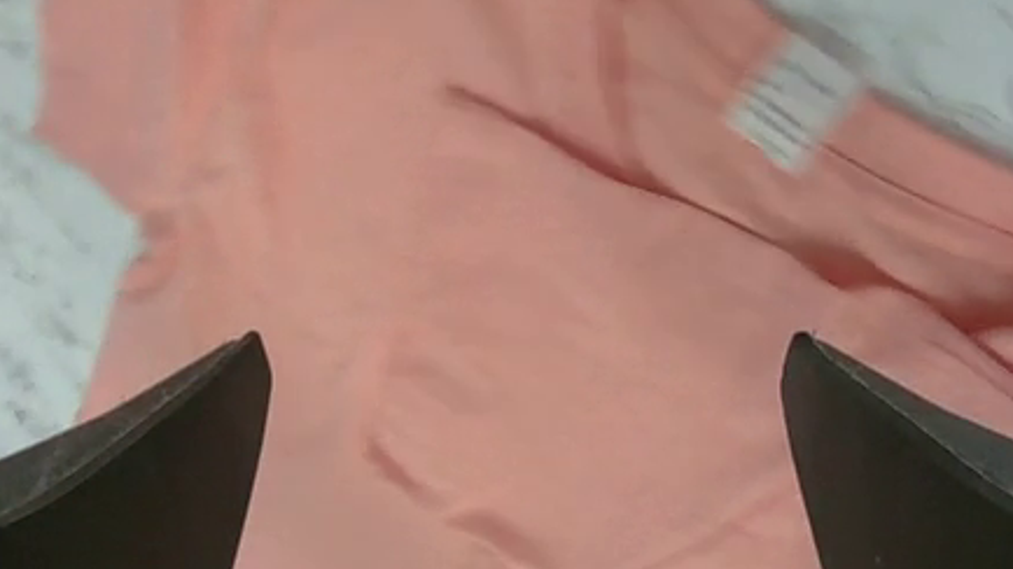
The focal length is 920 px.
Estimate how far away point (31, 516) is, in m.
0.080
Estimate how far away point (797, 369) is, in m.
0.144
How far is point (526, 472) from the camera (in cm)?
35.5
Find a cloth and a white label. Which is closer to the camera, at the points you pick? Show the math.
Cloth: pixel (402, 110), depth ≈ 32.7 cm
White label: pixel (806, 87), depth ≈ 24.8 cm
Comparison: 24.8 < 32.7
Closer: white label
